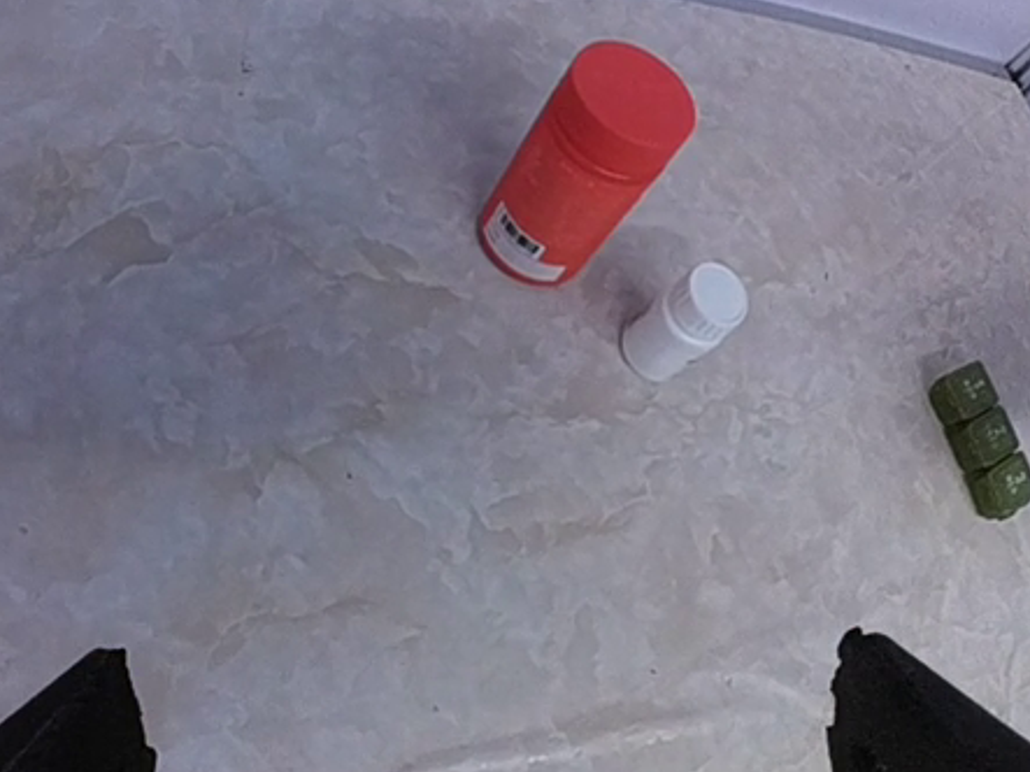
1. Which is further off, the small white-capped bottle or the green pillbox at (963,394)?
the green pillbox
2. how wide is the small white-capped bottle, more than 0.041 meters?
no
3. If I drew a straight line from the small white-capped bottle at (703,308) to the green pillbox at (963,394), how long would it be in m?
roughly 0.203 meters
